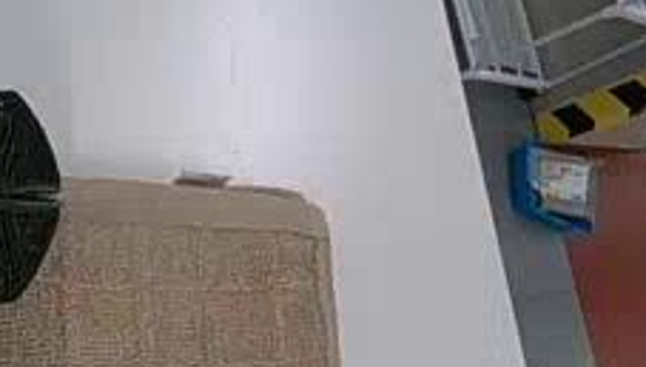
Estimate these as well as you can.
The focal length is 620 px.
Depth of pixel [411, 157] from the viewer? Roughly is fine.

Roughly 352 millimetres.

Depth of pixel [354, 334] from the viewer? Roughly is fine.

Roughly 294 millimetres.

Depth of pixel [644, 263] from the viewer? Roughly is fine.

Roughly 2337 millimetres.

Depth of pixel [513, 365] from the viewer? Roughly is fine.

Roughly 358 millimetres.

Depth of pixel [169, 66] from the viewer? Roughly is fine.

Roughly 272 millimetres.

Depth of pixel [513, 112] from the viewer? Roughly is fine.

Roughly 2009 millimetres.

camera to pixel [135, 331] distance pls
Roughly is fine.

The camera is 229 millimetres from pixel [135, 331].

